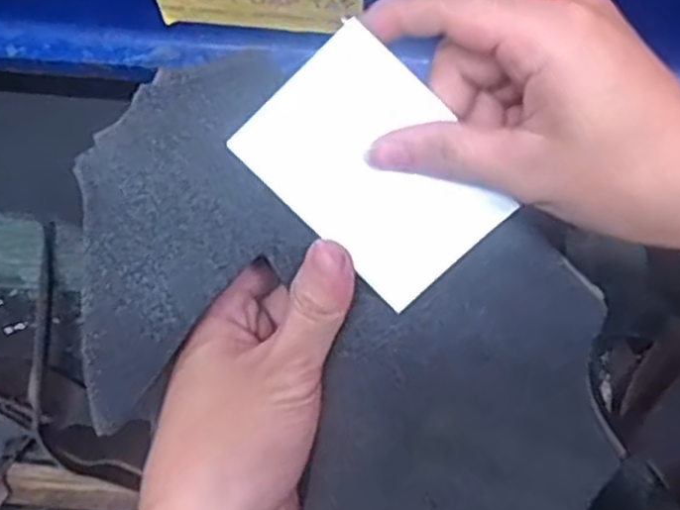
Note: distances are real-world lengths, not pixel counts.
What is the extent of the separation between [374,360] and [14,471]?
362mm

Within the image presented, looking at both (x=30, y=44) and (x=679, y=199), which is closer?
(x=679, y=199)

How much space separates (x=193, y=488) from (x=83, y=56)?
13.06 inches

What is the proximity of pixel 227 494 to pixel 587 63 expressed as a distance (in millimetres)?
193

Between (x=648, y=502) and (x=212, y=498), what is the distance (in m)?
0.404

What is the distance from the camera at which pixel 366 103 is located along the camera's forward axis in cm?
29.4

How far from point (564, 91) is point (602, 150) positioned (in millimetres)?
24

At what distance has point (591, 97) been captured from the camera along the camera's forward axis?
242 millimetres

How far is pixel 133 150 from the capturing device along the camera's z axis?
11.52 inches

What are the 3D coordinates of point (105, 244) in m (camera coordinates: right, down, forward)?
(-0.089, -0.005, 0.291)

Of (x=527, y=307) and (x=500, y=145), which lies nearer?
(x=500, y=145)

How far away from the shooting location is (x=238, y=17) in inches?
18.08

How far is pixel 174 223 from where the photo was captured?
298 mm

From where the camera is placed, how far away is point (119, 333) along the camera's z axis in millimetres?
294

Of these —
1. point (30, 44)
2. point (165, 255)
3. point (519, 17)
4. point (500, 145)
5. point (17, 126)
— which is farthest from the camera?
point (17, 126)

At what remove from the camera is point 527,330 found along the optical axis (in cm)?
31.7

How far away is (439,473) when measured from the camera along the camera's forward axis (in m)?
0.322

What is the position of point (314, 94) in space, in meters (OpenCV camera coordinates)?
(-0.010, -0.065, 0.294)

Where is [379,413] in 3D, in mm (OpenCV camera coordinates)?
(16, 64, 314)

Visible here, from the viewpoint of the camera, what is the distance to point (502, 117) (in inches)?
11.93

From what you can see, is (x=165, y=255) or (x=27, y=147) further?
(x=27, y=147)

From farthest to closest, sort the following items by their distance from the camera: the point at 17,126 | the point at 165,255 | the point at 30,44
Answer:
the point at 17,126, the point at 30,44, the point at 165,255

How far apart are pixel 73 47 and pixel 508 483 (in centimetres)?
38.3
